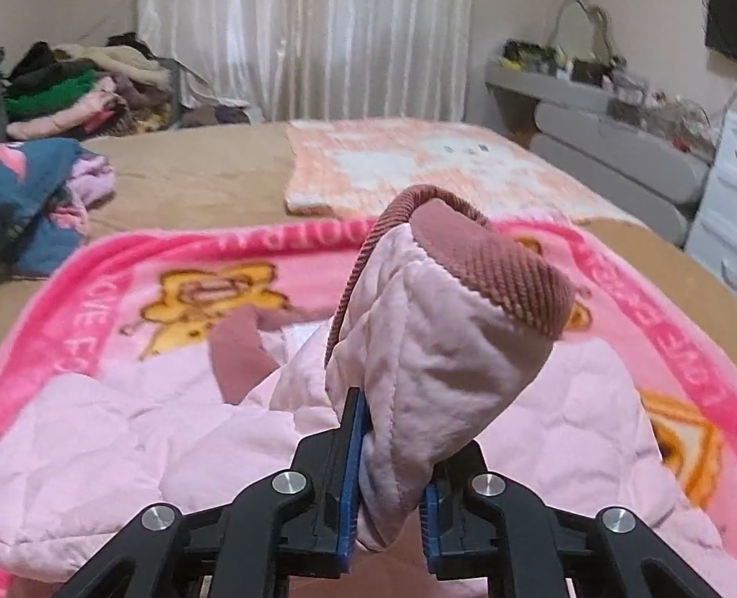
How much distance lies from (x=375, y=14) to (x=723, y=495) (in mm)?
2771

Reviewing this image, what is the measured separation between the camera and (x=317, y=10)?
2.114 meters

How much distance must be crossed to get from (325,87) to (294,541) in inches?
106.97

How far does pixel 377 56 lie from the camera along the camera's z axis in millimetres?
2378

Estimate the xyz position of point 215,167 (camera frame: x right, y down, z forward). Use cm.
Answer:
(-40.8, -34.9, 104.3)

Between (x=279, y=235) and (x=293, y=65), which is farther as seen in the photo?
(x=293, y=65)

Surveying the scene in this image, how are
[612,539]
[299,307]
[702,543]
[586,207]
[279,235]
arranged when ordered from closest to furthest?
[612,539]
[702,543]
[299,307]
[279,235]
[586,207]

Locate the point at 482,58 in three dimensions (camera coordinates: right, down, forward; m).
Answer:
(0.767, -1.653, 2.516)

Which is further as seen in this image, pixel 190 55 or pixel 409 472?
pixel 190 55

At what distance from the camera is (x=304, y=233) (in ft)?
2.009

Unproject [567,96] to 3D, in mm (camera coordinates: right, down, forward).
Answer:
(1018, -1054, 1847)

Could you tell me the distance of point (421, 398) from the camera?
0.083m

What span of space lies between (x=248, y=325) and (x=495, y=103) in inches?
113.26

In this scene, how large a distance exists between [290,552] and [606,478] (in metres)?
0.285

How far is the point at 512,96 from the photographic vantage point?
2.526 metres

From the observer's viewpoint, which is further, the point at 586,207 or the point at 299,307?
the point at 586,207

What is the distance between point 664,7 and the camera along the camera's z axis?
4.525ft

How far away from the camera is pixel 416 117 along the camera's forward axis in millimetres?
2650

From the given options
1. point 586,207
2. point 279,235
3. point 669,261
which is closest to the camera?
point 279,235

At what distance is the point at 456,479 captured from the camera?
8.1cm

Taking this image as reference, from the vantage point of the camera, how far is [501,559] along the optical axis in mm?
60

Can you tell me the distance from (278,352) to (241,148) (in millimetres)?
968

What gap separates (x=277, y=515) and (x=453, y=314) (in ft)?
0.164
